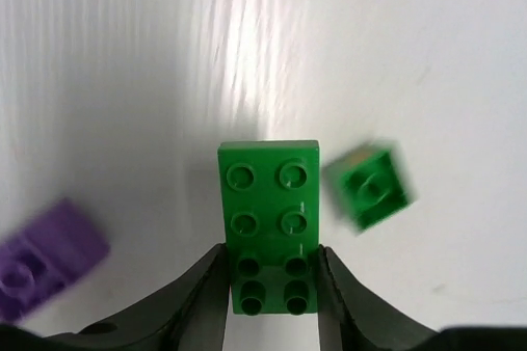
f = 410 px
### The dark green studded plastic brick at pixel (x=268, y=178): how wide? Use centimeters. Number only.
3.1

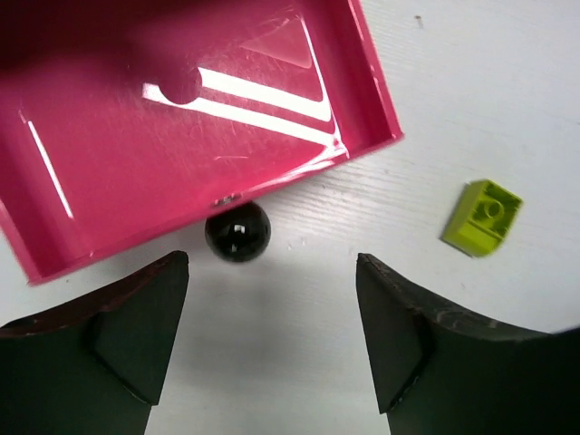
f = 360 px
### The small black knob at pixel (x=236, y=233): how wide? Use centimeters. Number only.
2.9

